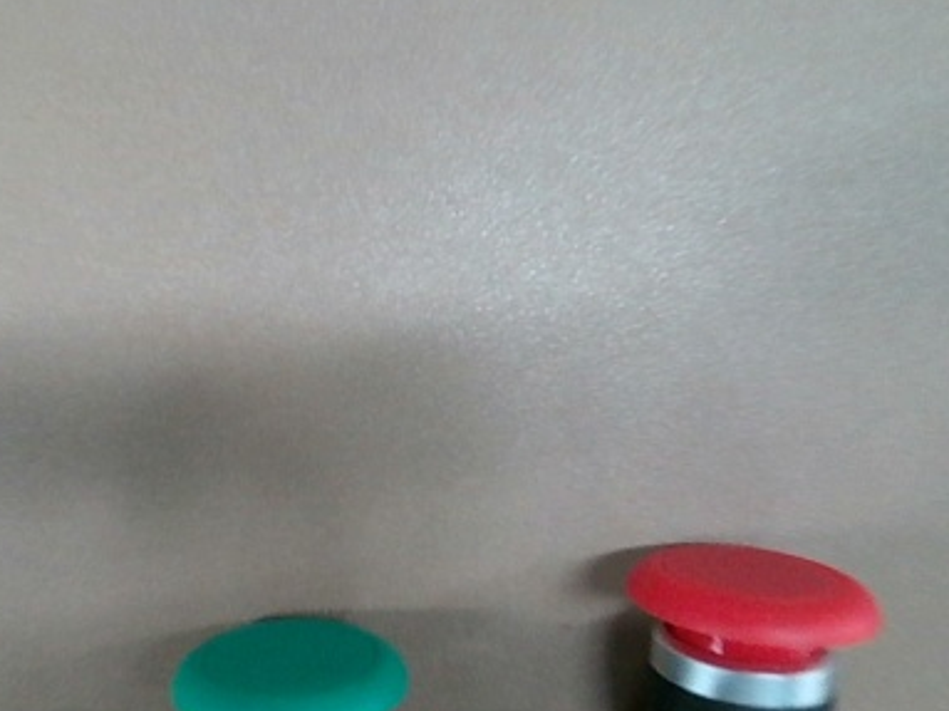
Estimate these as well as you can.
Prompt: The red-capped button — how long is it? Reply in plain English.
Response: The real-world length of the red-capped button comes to approximately 0.038 m.

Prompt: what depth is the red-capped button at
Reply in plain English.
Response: From the viewpoint of this photo, the red-capped button is 0.148 m away.

